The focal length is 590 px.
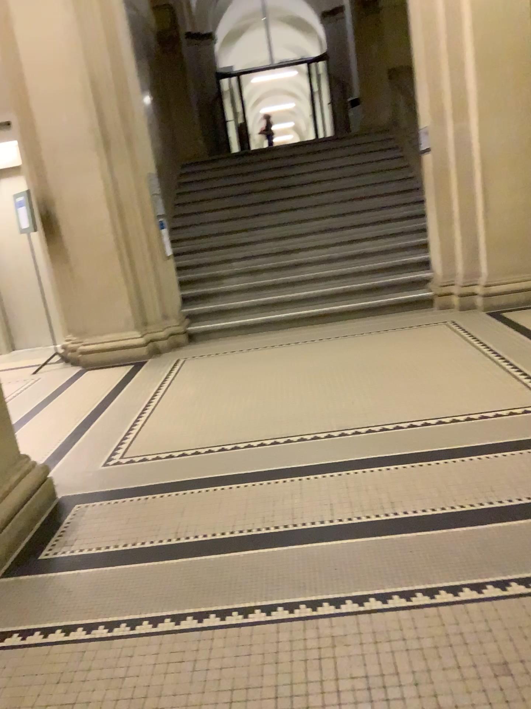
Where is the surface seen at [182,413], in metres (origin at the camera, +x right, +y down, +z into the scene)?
(-0.58, 0.47, 4.17)

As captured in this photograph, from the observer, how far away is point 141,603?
216cm

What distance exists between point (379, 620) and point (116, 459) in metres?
2.08

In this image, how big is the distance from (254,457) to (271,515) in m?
0.67

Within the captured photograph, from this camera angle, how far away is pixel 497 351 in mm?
4426

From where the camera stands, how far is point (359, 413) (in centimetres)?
371

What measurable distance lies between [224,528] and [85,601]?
64 centimetres

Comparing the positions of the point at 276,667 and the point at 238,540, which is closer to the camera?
the point at 276,667

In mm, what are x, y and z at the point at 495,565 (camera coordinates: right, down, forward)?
(817, 771, 2084)

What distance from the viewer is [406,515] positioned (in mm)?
2482

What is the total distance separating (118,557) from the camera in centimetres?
248

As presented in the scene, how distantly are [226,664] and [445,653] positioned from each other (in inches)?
25.9

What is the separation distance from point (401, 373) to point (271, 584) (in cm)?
242

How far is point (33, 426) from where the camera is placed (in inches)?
172

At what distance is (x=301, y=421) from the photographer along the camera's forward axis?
3715mm

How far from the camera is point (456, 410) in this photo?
351cm

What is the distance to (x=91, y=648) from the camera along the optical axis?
1961 mm

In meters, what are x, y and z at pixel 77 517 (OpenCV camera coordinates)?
(-0.92, 0.84, 2.91)

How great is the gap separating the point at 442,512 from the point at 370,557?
1.38ft
